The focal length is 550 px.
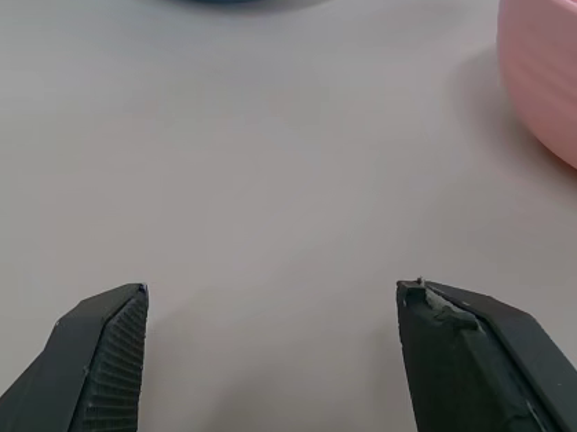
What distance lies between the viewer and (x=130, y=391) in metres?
0.083

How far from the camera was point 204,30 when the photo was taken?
0.240 meters

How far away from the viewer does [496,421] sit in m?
0.067

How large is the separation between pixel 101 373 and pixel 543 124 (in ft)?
0.556

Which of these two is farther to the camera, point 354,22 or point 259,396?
point 354,22

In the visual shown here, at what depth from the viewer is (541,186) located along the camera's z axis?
18.7cm

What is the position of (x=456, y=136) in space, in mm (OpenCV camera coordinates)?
(59, -28, 203)

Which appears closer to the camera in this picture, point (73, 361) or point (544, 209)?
point (73, 361)

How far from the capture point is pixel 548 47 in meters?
0.170

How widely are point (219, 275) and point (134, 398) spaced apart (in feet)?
0.165

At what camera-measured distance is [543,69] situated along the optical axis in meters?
0.176

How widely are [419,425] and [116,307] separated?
52 mm

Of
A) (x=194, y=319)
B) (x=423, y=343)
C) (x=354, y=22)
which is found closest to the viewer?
(x=423, y=343)

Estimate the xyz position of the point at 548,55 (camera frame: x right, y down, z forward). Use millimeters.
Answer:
(76, -47, 172)

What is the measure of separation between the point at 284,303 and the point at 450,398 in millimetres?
54

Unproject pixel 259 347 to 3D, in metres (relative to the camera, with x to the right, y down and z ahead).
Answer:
(-0.006, 0.028, 0.116)

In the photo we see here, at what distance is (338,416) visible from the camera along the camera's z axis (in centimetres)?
10.4

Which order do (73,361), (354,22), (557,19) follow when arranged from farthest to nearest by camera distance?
(354,22) > (557,19) > (73,361)

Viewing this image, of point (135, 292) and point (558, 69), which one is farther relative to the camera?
point (558, 69)

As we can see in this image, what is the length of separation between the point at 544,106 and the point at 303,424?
0.134m

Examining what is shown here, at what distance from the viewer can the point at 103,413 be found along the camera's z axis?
0.067 meters

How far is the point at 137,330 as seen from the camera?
9.0 centimetres
